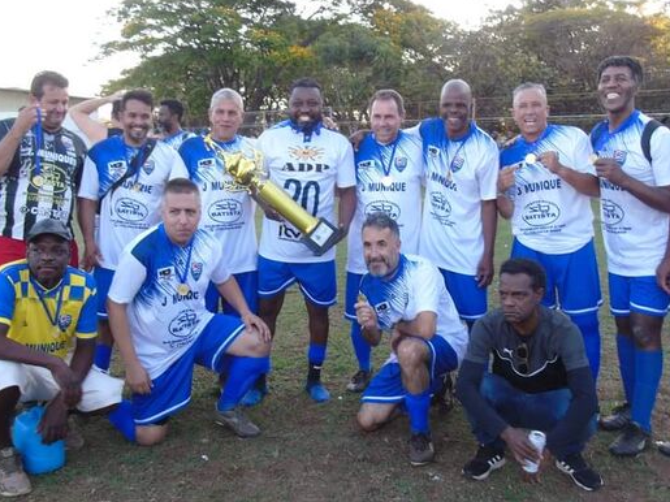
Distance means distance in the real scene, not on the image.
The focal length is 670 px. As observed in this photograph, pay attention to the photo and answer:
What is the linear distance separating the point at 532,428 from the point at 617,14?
27.5 m

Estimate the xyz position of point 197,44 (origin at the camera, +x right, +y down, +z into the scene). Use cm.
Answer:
(-602, -900, 2916)

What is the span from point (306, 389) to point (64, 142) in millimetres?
2492

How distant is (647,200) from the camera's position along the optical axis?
398 centimetres

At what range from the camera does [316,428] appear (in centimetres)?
441

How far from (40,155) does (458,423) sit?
11.0 feet

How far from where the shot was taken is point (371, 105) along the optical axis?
4.98 metres

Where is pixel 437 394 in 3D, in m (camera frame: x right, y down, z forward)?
(0.71, 1.00, 4.72)

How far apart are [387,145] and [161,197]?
1656mm

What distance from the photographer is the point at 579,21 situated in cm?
2742

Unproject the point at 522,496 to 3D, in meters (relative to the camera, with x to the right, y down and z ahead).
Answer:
(0.99, 1.29, 3.60)

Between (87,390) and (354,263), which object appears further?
(354,263)

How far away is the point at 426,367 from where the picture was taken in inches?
160

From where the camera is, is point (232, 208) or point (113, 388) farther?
point (232, 208)

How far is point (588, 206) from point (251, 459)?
2624mm

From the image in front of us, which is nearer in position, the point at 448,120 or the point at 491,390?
the point at 491,390

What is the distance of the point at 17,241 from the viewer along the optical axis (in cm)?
447

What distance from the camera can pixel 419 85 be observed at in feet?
87.3

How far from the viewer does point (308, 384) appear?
5.06 meters

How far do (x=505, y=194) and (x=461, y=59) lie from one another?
22.9m

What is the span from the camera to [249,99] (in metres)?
31.5
